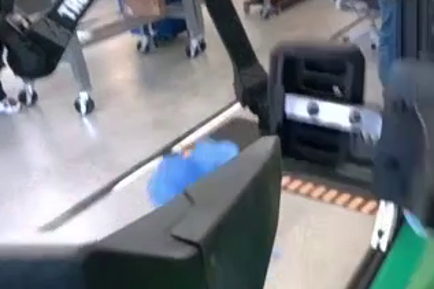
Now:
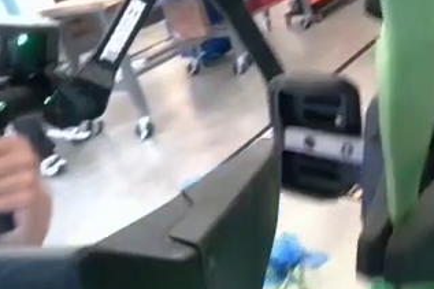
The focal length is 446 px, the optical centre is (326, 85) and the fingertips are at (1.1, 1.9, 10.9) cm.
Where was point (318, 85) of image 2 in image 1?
[333, 49]
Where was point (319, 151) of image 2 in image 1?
[323, 119]
